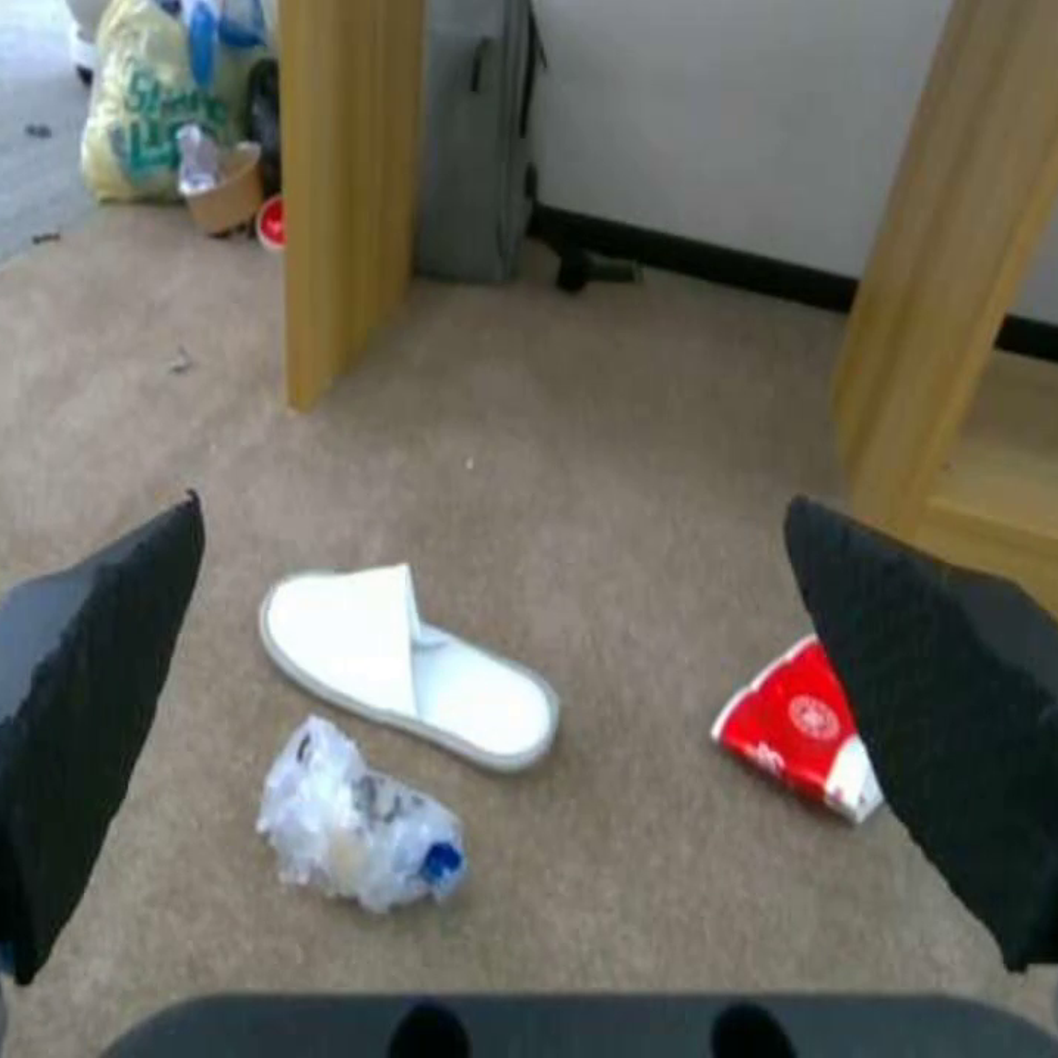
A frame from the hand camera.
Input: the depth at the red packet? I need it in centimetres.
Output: About 57.8 centimeters from the camera.
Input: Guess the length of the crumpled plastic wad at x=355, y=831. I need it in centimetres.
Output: Probably 13.9 centimeters.
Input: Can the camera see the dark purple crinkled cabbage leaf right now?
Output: No
